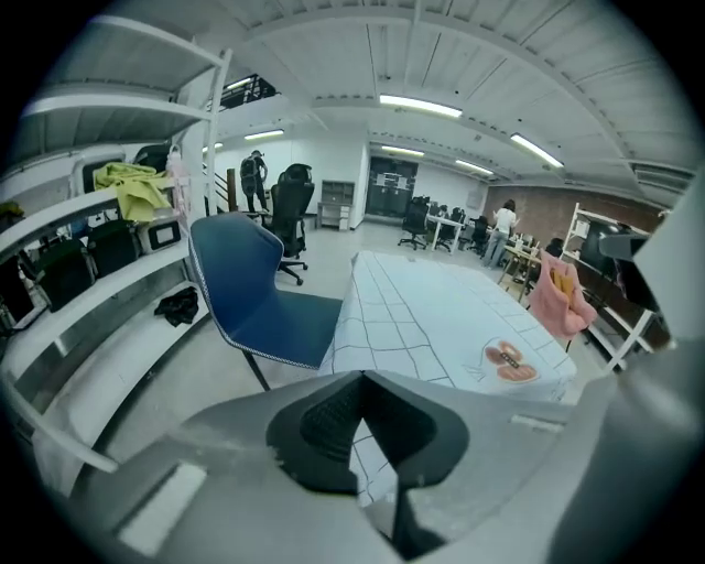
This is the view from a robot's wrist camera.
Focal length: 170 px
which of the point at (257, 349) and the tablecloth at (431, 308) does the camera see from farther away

the point at (257, 349)

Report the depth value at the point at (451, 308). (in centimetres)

about 40.5 cm

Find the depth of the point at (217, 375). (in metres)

about 0.733 m

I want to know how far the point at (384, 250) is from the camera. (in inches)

about 123.7 in

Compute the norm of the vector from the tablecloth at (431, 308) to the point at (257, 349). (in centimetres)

about 53.2 cm

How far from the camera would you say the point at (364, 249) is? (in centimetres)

about 306.8 cm

